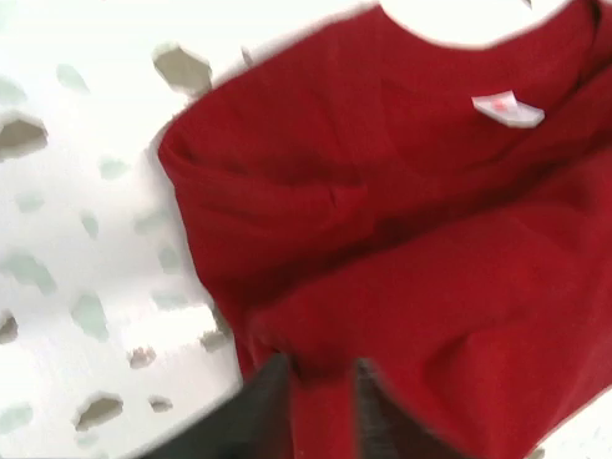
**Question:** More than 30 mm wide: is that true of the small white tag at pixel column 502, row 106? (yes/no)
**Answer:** no

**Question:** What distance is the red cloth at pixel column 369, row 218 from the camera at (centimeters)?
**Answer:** about 22.5 cm

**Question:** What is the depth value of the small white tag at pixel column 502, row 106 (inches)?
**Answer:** about 9.7 in

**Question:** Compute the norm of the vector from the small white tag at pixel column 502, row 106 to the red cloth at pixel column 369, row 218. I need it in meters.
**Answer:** about 0.094 m

